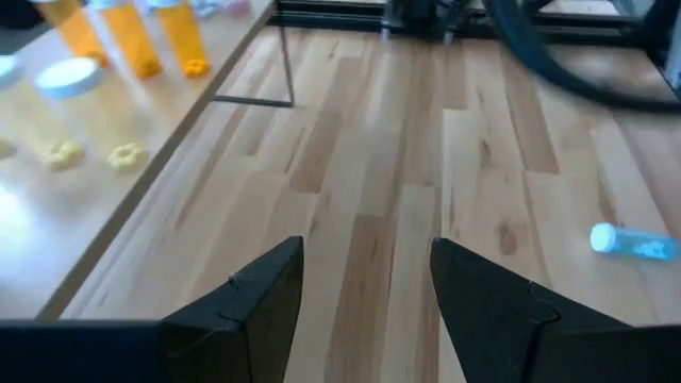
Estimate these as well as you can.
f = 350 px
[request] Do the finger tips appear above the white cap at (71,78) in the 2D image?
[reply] No.
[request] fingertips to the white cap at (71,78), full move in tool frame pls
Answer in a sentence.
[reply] The gripper should go 0.142 m left, 0.052 m up and 0.078 m forward.
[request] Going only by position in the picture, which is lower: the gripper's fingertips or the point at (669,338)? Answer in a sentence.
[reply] In the picture, the point at (669,338) appears lower than the gripper's fingertips.
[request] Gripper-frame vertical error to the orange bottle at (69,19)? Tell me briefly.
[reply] Go 0.091 m up.
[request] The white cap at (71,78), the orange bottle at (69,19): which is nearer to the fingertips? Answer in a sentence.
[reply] Out of the white cap at (71,78) and the orange bottle at (69,19), the TCP is closer to the white cap.
